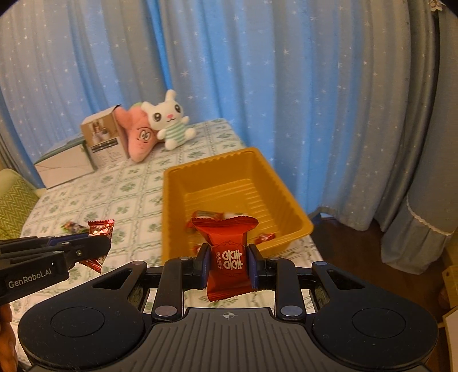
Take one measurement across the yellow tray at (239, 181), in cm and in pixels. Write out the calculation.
True span ≈ 22.1 cm
Edges: (163, 207), (294, 200)
Span in the image = √((294 - 163)² + (207 - 200)²) = 131 px
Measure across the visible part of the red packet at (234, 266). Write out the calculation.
True span ≈ 4.9 cm
Edges: (224, 219), (240, 294)
Span in the image = √((240 - 224)² + (294 - 219)²) = 77 px
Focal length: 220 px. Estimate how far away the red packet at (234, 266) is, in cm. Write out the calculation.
Depth = focal length × true span / span in the image = 220 × 4.9 / 77 = 14.0 cm
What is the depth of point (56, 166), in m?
0.606
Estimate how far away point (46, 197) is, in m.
0.599
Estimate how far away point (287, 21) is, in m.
0.567
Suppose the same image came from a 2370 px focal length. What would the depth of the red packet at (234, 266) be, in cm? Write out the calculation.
Depth = focal length × true span / span in the image = 2370 × 4.9 / 77 = 150.8 cm
